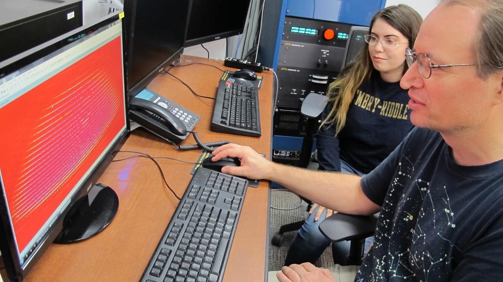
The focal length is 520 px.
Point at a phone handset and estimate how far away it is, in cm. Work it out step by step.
Location: (160, 112)
Opposite edges: (131, 97), (186, 130)
Size in the image = √((186 - 131)² + (130 - 97)²) = 64 px
Actual size ≈ 20.6 cm
Depth = focal length × actual size / size in the image = 520 × 20.6 / 64 = 167.4 cm
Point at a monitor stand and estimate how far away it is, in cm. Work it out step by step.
Location: (89, 215)
Opposite edges: (58, 243), (114, 191)
Size in the image = √((114 - 58)² + (243 - 191)²) = 76 px
Actual size ≈ 19.6 cm
Depth = focal length × actual size / size in the image = 520 × 19.6 / 76 = 134.1 cm
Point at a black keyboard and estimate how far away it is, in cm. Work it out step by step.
Location: (236, 108)
Opposite edges: (231, 77), (241, 135)
Size in the image = √((241 - 231)² + (135 - 77)²) = 59 px
Actual size ≈ 22.0 cm
Depth = focal length × actual size / size in the image = 520 × 22.0 / 59 = 193.9 cm
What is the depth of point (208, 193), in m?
1.442
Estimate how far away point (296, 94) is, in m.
2.919
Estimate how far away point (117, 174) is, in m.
1.494
